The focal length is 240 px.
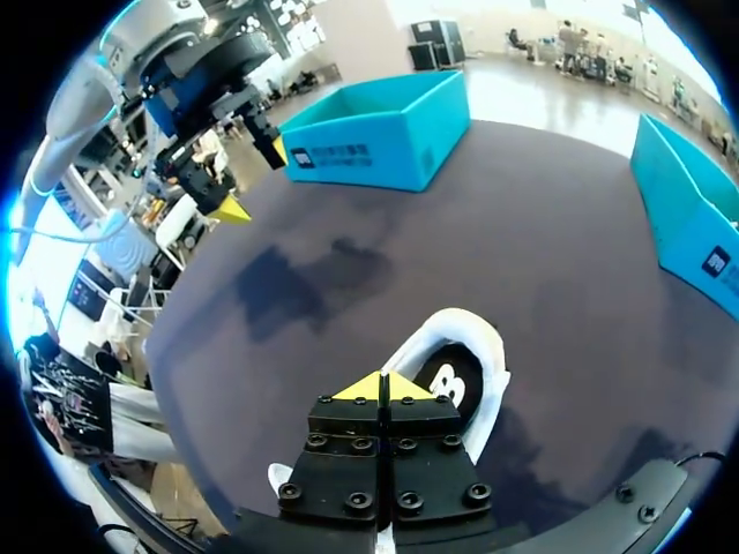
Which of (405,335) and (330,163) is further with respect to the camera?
(330,163)

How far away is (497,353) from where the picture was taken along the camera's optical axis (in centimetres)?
12.2

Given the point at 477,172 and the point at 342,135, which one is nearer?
the point at 342,135

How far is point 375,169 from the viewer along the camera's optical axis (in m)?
0.372

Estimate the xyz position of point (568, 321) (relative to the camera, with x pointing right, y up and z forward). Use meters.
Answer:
(0.196, -0.040, 0.205)

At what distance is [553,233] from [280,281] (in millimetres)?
409

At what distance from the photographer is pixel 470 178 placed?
0.360 meters

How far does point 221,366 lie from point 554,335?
1.519 ft

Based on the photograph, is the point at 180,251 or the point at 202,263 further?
the point at 180,251

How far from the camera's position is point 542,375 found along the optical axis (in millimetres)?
190

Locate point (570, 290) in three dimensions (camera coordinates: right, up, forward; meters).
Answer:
(0.212, -0.007, 0.220)

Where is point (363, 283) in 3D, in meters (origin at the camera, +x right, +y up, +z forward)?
(-0.029, 0.001, 0.311)

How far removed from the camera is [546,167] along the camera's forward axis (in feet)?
1.076

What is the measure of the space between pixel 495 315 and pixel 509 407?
9.8 centimetres

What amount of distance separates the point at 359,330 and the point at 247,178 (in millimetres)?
3766

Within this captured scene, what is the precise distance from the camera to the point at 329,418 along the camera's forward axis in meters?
0.071

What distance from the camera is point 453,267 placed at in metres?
0.284

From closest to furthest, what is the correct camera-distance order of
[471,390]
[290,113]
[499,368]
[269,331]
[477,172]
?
1. [499,368]
2. [471,390]
3. [269,331]
4. [477,172]
5. [290,113]

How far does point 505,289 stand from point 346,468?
24.7cm

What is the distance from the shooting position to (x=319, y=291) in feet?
1.071

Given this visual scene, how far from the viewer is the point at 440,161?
38.5 cm

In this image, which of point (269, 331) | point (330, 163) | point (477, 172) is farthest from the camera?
point (330, 163)

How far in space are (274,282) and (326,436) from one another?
34.3 centimetres
